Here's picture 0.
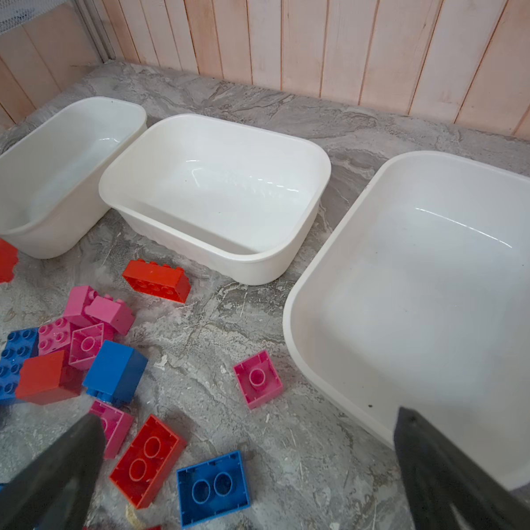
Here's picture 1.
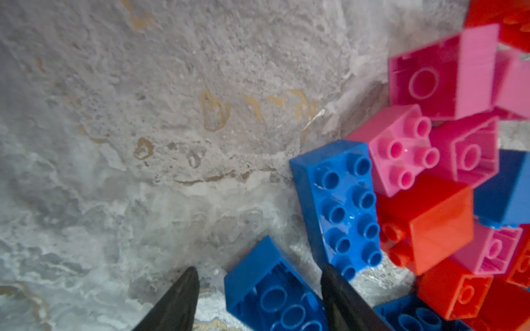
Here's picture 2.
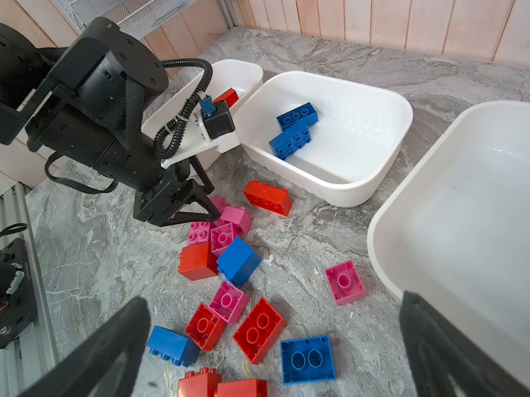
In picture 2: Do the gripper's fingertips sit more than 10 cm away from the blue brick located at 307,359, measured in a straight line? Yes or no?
yes
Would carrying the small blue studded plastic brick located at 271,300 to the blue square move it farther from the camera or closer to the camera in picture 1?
farther
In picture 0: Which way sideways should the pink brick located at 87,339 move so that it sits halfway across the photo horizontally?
right
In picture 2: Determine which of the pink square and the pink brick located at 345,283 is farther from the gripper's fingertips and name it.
pink square
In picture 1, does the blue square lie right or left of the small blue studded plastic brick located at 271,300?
right
